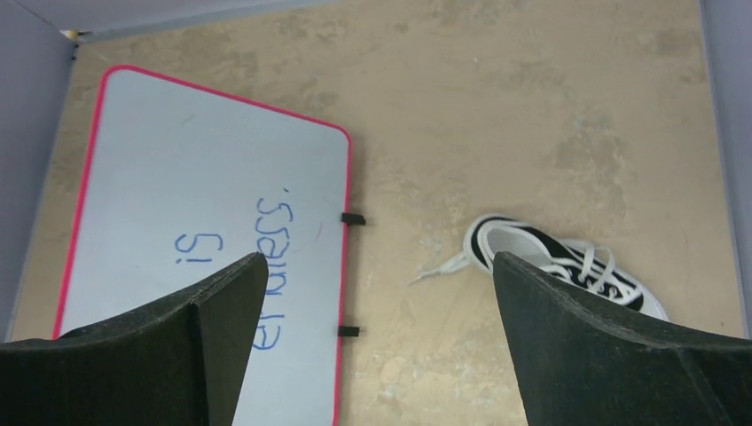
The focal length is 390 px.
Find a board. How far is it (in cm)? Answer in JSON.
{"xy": [215, 179], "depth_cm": 44.6}
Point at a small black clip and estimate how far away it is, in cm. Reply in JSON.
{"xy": [351, 217], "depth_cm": 53.6}
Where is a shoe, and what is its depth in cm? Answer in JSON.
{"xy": [497, 234], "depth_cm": 47.1}
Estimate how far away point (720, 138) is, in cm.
47.0
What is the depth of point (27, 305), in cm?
68.9
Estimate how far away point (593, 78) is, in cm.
52.1
